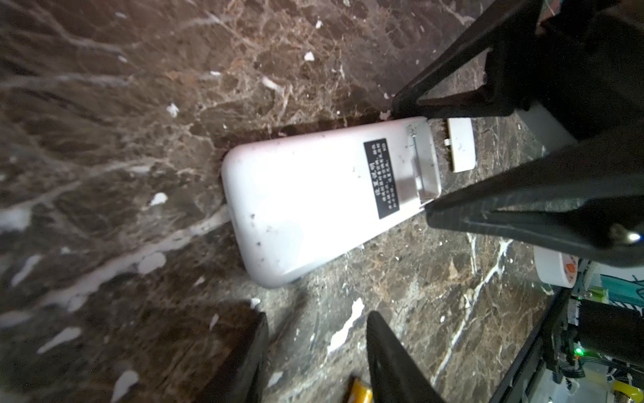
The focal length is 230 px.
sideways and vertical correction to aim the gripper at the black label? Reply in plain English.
Correction is 0.037 m right and 0.041 m up.
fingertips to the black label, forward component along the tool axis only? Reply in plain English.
0.045 m along the approach axis.
